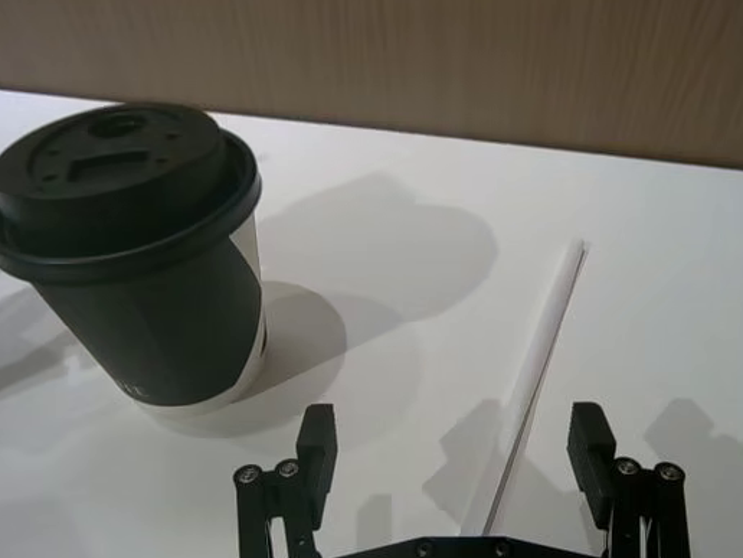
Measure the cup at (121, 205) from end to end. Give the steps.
Actual size ≈ 11.6 cm
Opposite edges: (42, 127), (265, 348)
Size in pixels = sqrt((265 - 42)^2 + (348 - 127)^2) = 314 px
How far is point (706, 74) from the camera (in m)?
0.345
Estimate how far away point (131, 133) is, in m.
0.199
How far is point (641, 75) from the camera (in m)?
0.356
